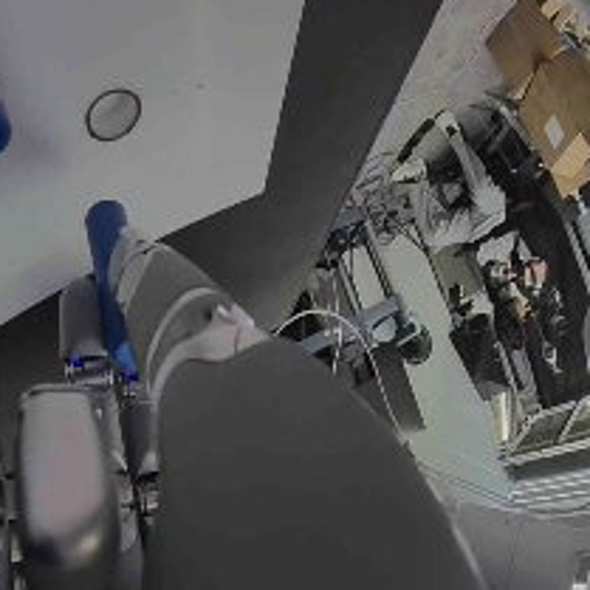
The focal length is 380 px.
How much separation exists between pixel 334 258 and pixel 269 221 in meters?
1.392

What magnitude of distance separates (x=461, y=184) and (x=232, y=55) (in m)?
2.759

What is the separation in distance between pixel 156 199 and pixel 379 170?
2484 mm

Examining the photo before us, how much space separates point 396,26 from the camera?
0.188 metres

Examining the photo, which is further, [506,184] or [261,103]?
[506,184]

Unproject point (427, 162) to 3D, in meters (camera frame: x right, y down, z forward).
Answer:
(0.928, -0.760, 2.621)

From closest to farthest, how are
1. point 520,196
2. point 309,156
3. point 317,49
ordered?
point 317,49, point 309,156, point 520,196

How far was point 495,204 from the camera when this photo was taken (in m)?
2.310

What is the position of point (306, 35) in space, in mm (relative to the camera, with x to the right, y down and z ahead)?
(8, -94, 164)

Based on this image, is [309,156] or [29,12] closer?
[29,12]

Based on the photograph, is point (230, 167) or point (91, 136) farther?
point (230, 167)

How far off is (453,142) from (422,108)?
0.364 meters

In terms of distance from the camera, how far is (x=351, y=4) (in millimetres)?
162

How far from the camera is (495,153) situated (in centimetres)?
257.5

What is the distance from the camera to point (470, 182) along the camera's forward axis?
7.696 ft

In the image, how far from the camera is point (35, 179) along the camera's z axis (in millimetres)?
131

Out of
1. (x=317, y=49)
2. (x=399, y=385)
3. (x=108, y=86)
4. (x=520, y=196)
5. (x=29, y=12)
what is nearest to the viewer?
(x=29, y=12)

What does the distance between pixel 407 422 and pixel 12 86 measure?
5.074 ft

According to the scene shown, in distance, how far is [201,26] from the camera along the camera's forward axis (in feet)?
0.419

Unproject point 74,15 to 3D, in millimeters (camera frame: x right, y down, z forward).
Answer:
(-60, -71, 93)

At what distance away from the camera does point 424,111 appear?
2.221 meters

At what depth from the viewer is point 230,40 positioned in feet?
0.461

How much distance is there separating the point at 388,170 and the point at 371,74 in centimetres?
251.8
